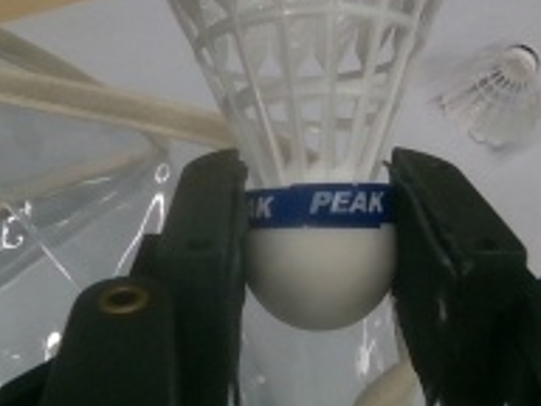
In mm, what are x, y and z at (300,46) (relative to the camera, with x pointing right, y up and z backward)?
(4, 23, -89)

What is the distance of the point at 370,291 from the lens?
0.312 ft

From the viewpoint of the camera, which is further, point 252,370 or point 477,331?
point 252,370

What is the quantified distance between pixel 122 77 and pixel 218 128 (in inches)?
8.57

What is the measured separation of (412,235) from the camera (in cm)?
8.9

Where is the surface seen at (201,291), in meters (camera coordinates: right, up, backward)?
(-0.009, -0.011, -0.076)

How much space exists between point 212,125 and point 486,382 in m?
0.116

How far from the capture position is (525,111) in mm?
419

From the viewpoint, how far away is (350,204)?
0.093 meters

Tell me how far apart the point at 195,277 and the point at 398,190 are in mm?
37

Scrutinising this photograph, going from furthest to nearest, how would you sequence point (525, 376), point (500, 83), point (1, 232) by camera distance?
point (500, 83), point (1, 232), point (525, 376)

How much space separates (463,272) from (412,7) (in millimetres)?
40

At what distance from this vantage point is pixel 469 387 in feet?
0.267

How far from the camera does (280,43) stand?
0.292 feet

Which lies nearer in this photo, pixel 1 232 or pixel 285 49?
pixel 285 49

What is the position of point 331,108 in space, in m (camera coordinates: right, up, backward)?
(0.009, 0.014, -0.091)

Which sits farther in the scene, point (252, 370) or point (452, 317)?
point (252, 370)

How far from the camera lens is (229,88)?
0.306 feet

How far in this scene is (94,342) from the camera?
64mm

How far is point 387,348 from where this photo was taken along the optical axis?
0.343 metres

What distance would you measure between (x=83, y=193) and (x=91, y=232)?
22 millimetres

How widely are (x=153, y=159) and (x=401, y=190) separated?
0.275m

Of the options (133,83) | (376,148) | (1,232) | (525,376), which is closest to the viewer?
(525,376)
